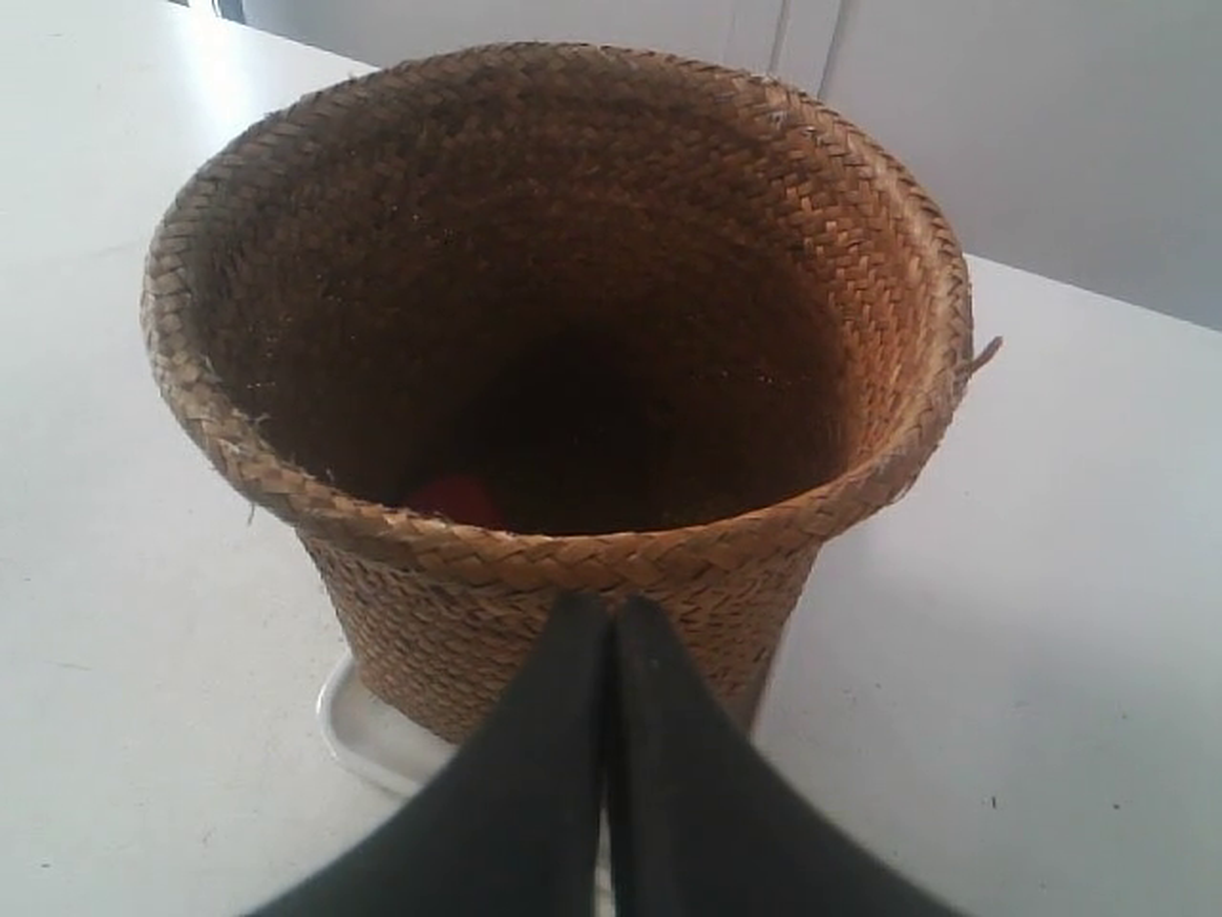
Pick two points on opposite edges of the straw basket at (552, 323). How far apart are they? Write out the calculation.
Actual size ≈ 32.7 cm
Edges: (432, 58), (753, 719)
Apparent size = sqrt((753 - 432)^2 + (719 - 58)^2) = 735 px
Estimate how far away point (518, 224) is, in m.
0.441
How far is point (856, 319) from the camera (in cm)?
36.1
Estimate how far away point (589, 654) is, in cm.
9.8
